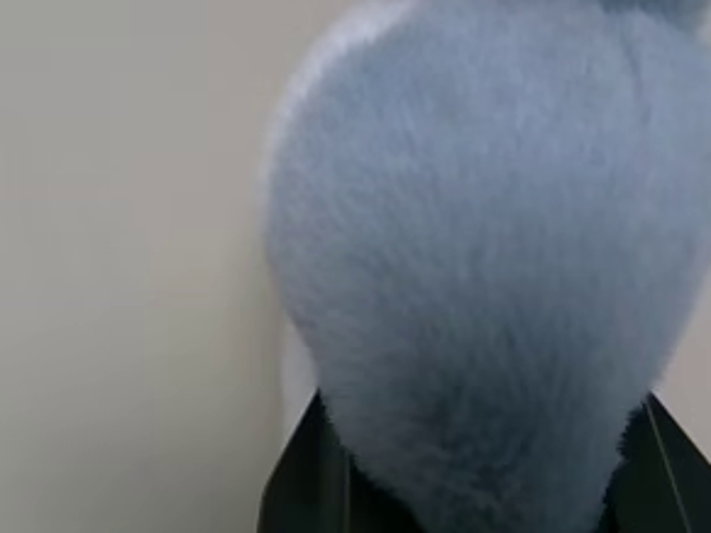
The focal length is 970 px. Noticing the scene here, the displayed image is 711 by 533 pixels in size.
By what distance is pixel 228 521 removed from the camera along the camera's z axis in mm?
152

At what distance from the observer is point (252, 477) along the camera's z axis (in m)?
0.15

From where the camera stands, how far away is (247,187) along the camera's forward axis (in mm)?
176

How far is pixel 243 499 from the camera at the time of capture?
153 millimetres

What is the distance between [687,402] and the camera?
16.8 centimetres
